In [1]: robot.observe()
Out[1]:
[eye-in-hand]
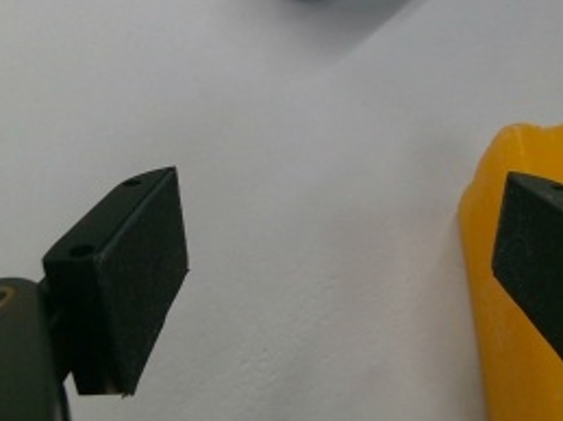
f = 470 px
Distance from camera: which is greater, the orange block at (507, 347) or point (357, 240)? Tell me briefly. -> Point (357, 240) lies farther out.
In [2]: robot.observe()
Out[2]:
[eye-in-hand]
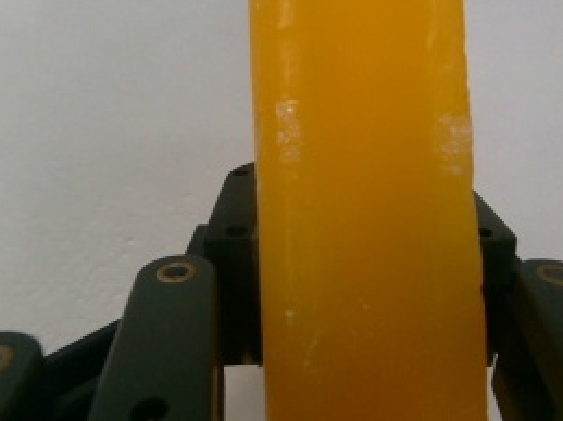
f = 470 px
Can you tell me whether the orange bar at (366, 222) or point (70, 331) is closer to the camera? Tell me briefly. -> The orange bar at (366, 222) is in front.
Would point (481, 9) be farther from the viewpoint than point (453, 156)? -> yes
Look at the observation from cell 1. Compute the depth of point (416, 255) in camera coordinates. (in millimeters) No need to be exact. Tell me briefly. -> About 203 millimeters.
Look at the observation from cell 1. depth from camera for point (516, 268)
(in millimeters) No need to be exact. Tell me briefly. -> 96 millimeters, roughly.
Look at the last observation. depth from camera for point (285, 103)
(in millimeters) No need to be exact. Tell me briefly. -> 75 millimeters from the camera.
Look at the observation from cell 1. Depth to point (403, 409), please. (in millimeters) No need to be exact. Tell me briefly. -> Around 177 millimeters.
